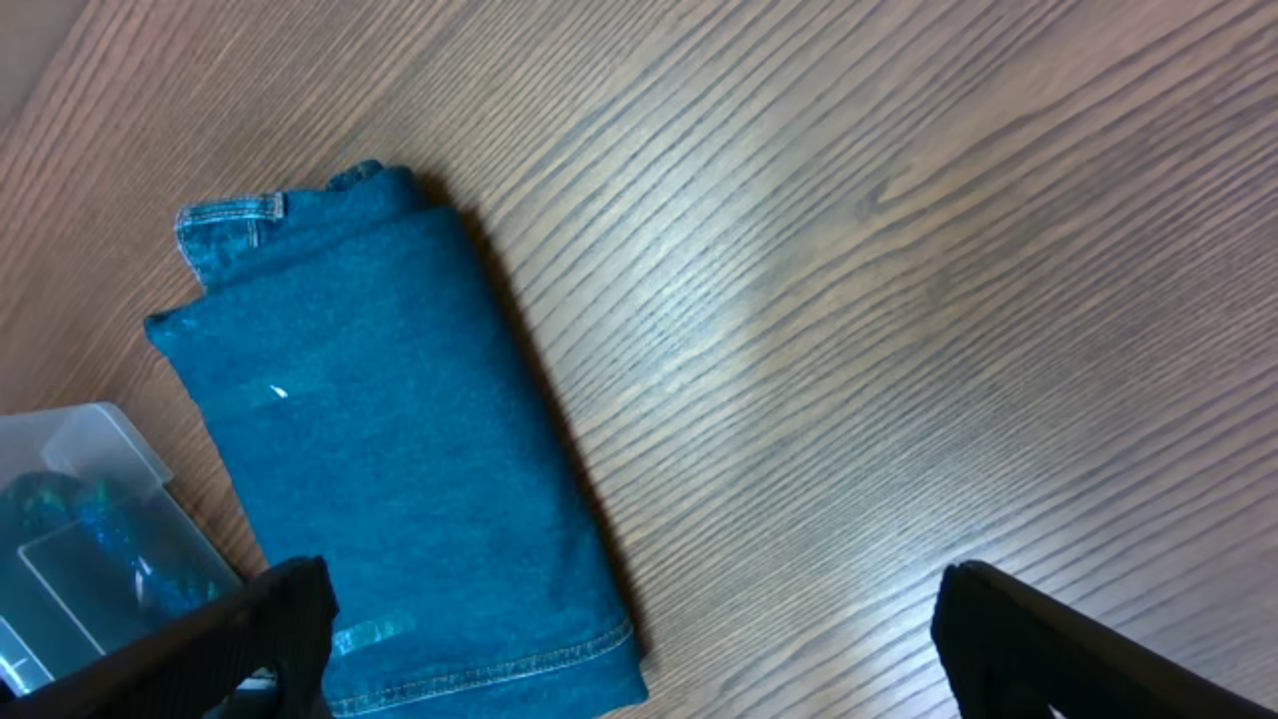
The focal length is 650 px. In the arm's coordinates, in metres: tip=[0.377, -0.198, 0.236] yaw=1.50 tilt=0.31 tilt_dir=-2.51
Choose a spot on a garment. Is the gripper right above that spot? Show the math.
Garment: pixel (340, 350)
Where the gripper would land: (733, 335)
Error right in the picture ≈ -0.183 m
Error up in the picture ≈ -0.004 m
Picture right, in the arm's axes = (cos(yaw), sin(yaw)) = (cos(1.50), sin(1.50)) = (0.071, 0.997)
Picture up, in the arm's axes = (-sin(yaw), cos(yaw)) = (-0.997, 0.071)
Move = error right × picture right + error up × picture up = -0.183 × (0.071, 0.997) + (-0.004) × (-0.997, 0.071) = (-0.009, -0.183) m
Goal = tip + move = (0.377, -0.198) + (-0.009, -0.183) = (0.368, -0.381) m
Length of the move = √((-0.009)² + (-0.183)²) = 0.183 m
Lined up (within 0.02 m)? 0.183 ≥ 0.02, so no
